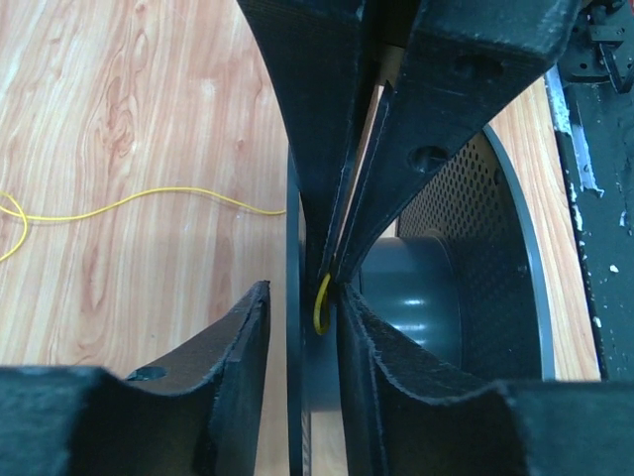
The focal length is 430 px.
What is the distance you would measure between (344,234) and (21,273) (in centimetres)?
29.6

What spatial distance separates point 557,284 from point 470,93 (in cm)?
28.9

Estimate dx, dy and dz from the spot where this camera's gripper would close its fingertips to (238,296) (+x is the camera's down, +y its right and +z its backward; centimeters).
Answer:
(2.3, -5.3, -16.1)

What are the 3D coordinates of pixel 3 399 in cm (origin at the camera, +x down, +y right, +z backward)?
(1.2, -2.4, -3.1)

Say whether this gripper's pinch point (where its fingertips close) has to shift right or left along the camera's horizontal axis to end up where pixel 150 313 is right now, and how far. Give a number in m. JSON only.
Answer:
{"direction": "left", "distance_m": 0.116}

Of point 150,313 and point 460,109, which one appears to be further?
point 150,313

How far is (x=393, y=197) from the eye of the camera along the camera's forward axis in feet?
0.369

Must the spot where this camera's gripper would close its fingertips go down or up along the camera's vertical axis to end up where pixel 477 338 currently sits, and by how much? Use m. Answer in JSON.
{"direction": "down", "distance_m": 0.019}

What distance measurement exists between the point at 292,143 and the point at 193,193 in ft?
0.816

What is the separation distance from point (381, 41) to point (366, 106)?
0.66 inches

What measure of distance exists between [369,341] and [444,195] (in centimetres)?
10.5

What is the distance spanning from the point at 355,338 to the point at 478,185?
0.086m

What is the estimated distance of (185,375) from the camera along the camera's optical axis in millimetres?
72

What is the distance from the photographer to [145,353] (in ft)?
0.970

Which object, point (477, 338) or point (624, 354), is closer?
point (477, 338)

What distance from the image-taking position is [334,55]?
0.249 ft

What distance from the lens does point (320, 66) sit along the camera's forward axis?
8.0 cm

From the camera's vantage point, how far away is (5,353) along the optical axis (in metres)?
0.294

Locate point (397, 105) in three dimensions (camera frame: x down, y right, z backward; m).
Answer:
(-0.026, 0.016, -0.085)

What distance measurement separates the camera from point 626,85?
1.185 ft

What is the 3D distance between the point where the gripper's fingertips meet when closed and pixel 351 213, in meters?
0.040

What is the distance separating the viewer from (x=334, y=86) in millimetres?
85

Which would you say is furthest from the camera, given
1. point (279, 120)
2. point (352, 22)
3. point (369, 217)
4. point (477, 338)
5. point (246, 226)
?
point (279, 120)

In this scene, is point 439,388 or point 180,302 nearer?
point 439,388

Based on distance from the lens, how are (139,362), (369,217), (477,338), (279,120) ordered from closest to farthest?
(369,217)
(477,338)
(139,362)
(279,120)

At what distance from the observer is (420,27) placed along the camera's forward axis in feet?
0.211

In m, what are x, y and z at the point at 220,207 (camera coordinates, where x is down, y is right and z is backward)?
(-0.024, -0.076, -0.334)
